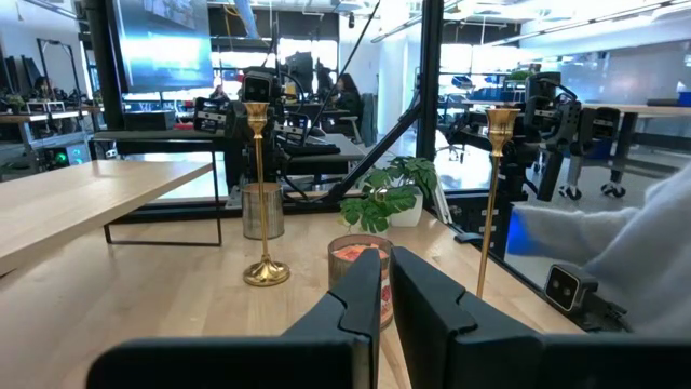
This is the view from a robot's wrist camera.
how far left-right is the gold holder at pixel (267, 273) relative to the hand
Use centimeters.
left 12.6 cm
How much more must the gripper move forward for its fingers to be level with the gold holder at pixel (267, 273), in centimeters?
33.2 cm
I'd like to know the vertical offset, gripper frame, from my fingers' line to the gold holder at pixel (267, 273). Use centimeters.
down 21.4 cm
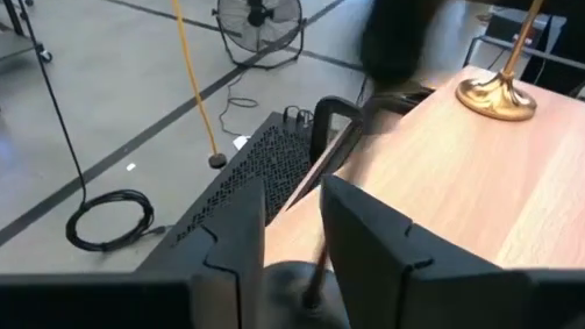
how far left-right is the gold holder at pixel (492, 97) relative to the hand
Use centimeters.
right 20.7 cm
How much more must the gripper move forward for its fingers to be level with the gold holder, in centimeters?
23.4 cm
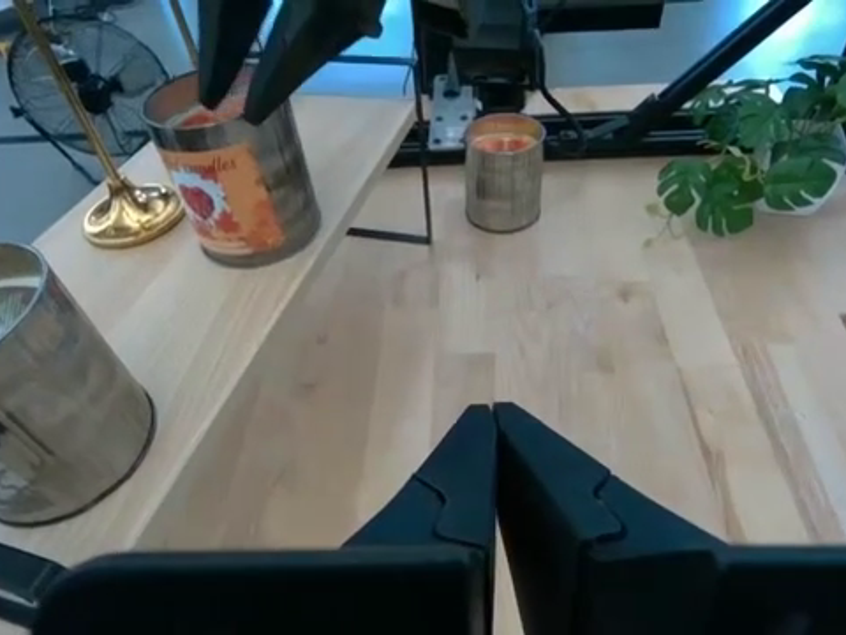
how far left-right is the metal candle tin at pixel (7, 403) relative to the hand
Use centimeters.
left 15.7 cm
How much more must the gripper move forward for its fingers to be level with the metal candle tin at pixel (7, 403), in centimeters?
7.6 cm
